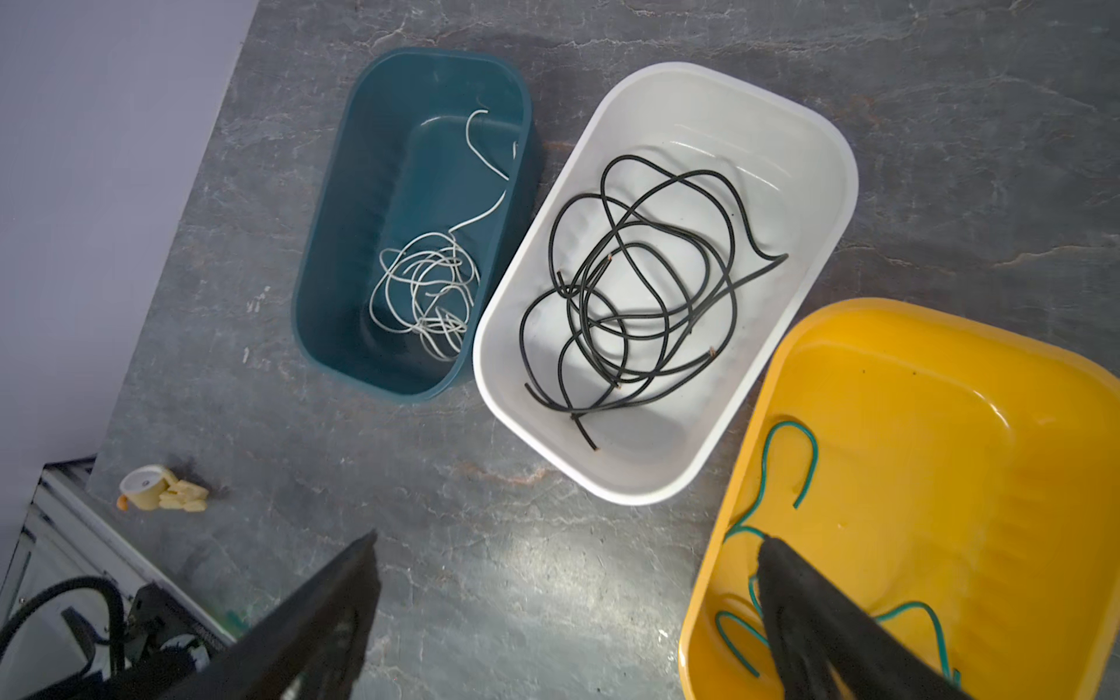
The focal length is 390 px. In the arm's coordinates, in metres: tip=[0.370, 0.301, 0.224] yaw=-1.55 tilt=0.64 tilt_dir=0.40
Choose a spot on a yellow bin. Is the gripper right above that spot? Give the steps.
Yellow bin: at (958, 508)
Going straight down, the gripper lands at: (636, 442)
Error right in the picture ≈ 0.192 m
Error up in the picture ≈ -0.033 m
Picture right, in the arm's axes = (cos(yaw), sin(yaw)) = (cos(-1.55), sin(-1.55)) = (0.021, -1.000)
Picture up, in the arm's axes = (-sin(yaw), cos(yaw)) = (1.000, 0.021)
Move = error right × picture right + error up × picture up = 0.192 × (0.021, -1.000) + (-0.033) × (1.000, 0.021) = (-0.029, -0.193) m
New position = tip + move = (0.370, 0.301) + (-0.029, -0.193) = (0.341, 0.108) m
Distance to move = √((-0.029)² + (-0.193)²) = 0.195 m
Lined up (within 0.02 m)? 0.195 ≥ 0.02, so no
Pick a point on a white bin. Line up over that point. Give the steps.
White bin: at (682, 115)
Going straight down, the gripper lands at: (636, 442)
Error right in the picture ≈ 0.040 m
Error up in the picture ≈ 0.214 m
Picture right, in the arm's axes = (cos(yaw), sin(yaw)) = (cos(-1.55), sin(-1.55)) = (0.021, -1.000)
Picture up, in the arm's axes = (-sin(yaw), cos(yaw)) = (1.000, 0.021)
Move = error right × picture right + error up × picture up = 0.040 × (0.021, -1.000) + 0.214 × (1.000, 0.021) = (0.215, -0.036) m
New position = tip + move = (0.370, 0.301) + (0.215, -0.036) = (0.585, 0.265) m
Distance to move = √(0.215² + (-0.036)²) = 0.218 m
Lined up before moving (within 0.02 m)? 0.218 ≥ 0.02, so no
